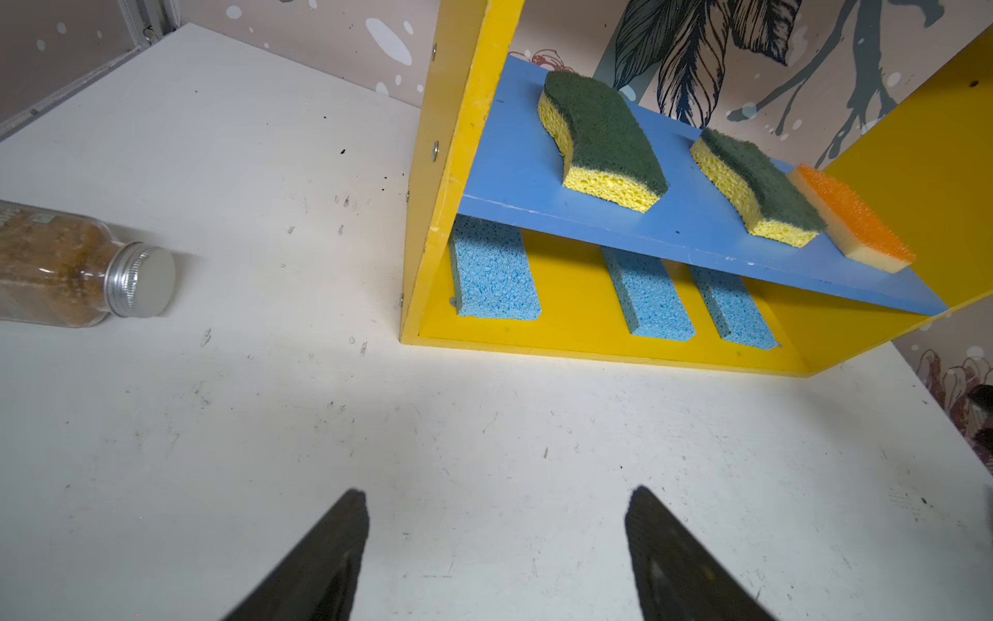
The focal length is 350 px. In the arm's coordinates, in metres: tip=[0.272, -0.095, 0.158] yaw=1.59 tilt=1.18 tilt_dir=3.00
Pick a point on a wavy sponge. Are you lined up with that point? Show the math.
Wavy sponge: pixel (612, 162)
Where the gripper would land, going straight down: (402, 561)
Error right in the image ~ 0.068 m
Error up in the image ~ 0.166 m
Image right, in the arm's axes = (cos(yaw), sin(yaw)) = (cos(1.59), sin(1.59)) = (-0.019, 1.000)
Image up, in the arm's axes = (-sin(yaw), cos(yaw)) = (-1.000, -0.019)
Move = error right * image right + error up * image up = 0.068 * (-0.019, 1.000) + 0.166 * (-1.000, -0.019) = (-0.167, 0.065) m
Target = tip + move = (0.272, -0.095) + (-0.167, 0.065) = (0.105, -0.030) m
Length of the move = sqrt((-0.167)**2 + 0.065**2) = 0.179 m
Lined up (within 0.02 m)? 0.179 >= 0.02, so no
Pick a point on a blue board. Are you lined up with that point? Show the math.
Blue board: pixel (691, 229)
Where the gripper would land, going straight down: (402, 561)
Error right in the image ~ 0.150 m
Error up in the image ~ 0.168 m
Image right, in the arm's axes = (cos(yaw), sin(yaw)) = (cos(1.59), sin(1.59)) = (-0.019, 1.000)
Image up, in the arm's axes = (-sin(yaw), cos(yaw)) = (-1.000, -0.019)
Move = error right * image right + error up * image up = 0.150 * (-0.019, 1.000) + 0.168 * (-1.000, -0.019) = (-0.171, 0.147) m
Target = tip + move = (0.272, -0.095) + (-0.171, 0.147) = (0.101, 0.052) m
Length of the move = sqrt((-0.171)**2 + 0.147**2) = 0.225 m
Lined up (within 0.02 m)? 0.225 >= 0.02, so no
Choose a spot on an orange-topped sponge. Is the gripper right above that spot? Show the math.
Orange-topped sponge: pixel (867, 242)
Where the gripper would land, going straight down: (402, 561)
Error right in the image ~ 0.346 m
Error up in the image ~ 0.207 m
Image right, in the arm's axes = (cos(yaw), sin(yaw)) = (cos(1.59), sin(1.59)) = (-0.019, 1.000)
Image up, in the arm's axes = (-sin(yaw), cos(yaw)) = (-1.000, -0.019)
Move = error right * image right + error up * image up = 0.346 * (-0.019, 1.000) + 0.207 * (-1.000, -0.019) = (-0.214, 0.342) m
Target = tip + move = (0.272, -0.095) + (-0.214, 0.342) = (0.058, 0.247) m
Length of the move = sqrt((-0.214)**2 + 0.342**2) = 0.403 m
Lined up (within 0.02 m)? 0.403 >= 0.02, so no
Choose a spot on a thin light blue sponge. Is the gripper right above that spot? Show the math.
Thin light blue sponge: pixel (736, 315)
Where the gripper would land, going straight down: (402, 561)
Error right in the image ~ 0.356 m
Error up in the image ~ 0.230 m
Image right, in the arm's axes = (cos(yaw), sin(yaw)) = (cos(1.59), sin(1.59)) = (-0.019, 1.000)
Image up, in the arm's axes = (-sin(yaw), cos(yaw)) = (-1.000, -0.019)
Move = error right * image right + error up * image up = 0.356 * (-0.019, 1.000) + 0.230 * (-1.000, -0.019) = (-0.237, 0.352) m
Target = tip + move = (0.272, -0.095) + (-0.237, 0.352) = (0.035, 0.257) m
Length of the move = sqrt((-0.237)**2 + 0.352**2) = 0.424 m
Lined up (within 0.02 m)? 0.424 >= 0.02, so no
